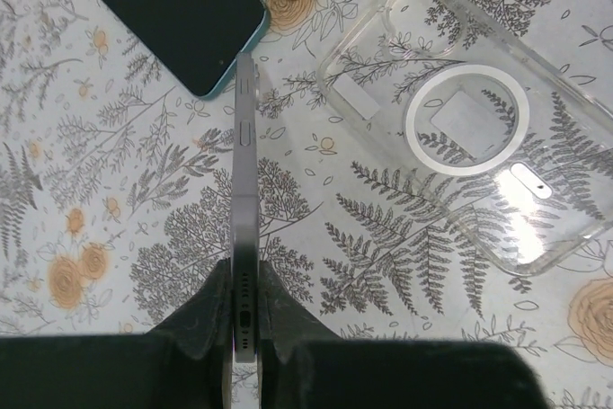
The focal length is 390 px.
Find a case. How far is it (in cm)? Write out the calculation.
Pixel: (501, 148)
Edge pixels: (346, 35), (578, 247)
Size in the image = √((578 - 346)² + (247 - 35)²) = 314 px
Actual size ≈ 15.6 cm
Depth = focal length × actual size / size in the image = 390 × 15.6 / 314 = 19.4 cm
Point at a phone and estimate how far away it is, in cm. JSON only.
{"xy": [197, 31], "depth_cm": 24.9}
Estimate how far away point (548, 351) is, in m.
0.18
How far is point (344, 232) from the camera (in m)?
0.22
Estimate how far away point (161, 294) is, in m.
0.28
